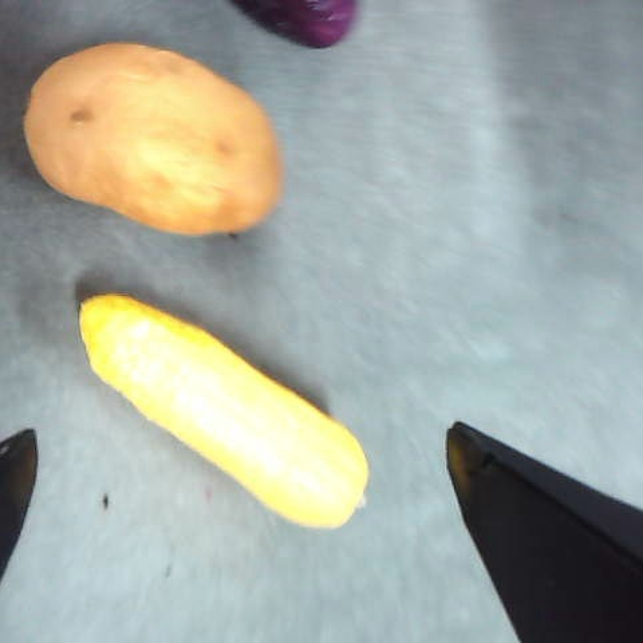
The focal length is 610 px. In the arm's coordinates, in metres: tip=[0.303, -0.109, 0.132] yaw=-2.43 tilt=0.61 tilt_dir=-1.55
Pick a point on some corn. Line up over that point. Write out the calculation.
Corn: at (223, 409)
Going straight down, the gripper lands at: (121, 419)
Gap right in the picture ≈ 0.028 m
Gap up in the picture ≈ 0.005 m
Picture right, in the arm's axes = (cos(yaw), sin(yaw)) = (cos(-2.43), sin(-2.43)) = (-0.757, -0.653)
Picture up, in the arm's axes = (-sin(yaw), cos(yaw)) = (0.653, -0.757)
Move = gap right × picture right + gap up × picture up = 0.028 × (-0.757, -0.653) + 0.005 × (0.653, -0.757) = (-0.018, -0.022) m
Goal = tip + move = (0.303, -0.109) + (-0.018, -0.022) = (0.285, -0.131) m
Distance to move = √((-0.018)² + (-0.022)²) = 0.028 m
Lined up before moving (within 0.02 m)? 0.028 ≥ 0.02, so no
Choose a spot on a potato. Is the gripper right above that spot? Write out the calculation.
Potato: at (156, 138)
Going straight down, the gripper lands at: (121, 419)
Gap right in the picture ≈ -0.002 m
Gap up in the picture ≈ 0.096 m
Picture right, in the arm's axes = (cos(yaw), sin(yaw)) = (cos(-2.43), sin(-2.43)) = (-0.757, -0.653)
Picture up, in the arm's axes = (-sin(yaw), cos(yaw)) = (0.653, -0.757)
Move = gap right × picture right + gap up × picture up = -0.002 × (-0.757, -0.653) + 0.096 × (0.653, -0.757) = (0.064, -0.071) m
Goal = tip + move = (0.303, -0.109) + (0.064, -0.071) = (0.367, -0.180) m
Distance to move = √(0.064² + (-0.071)²) = 0.096 m
Lined up (within 0.02 m)? 0.096 ≥ 0.02, so no
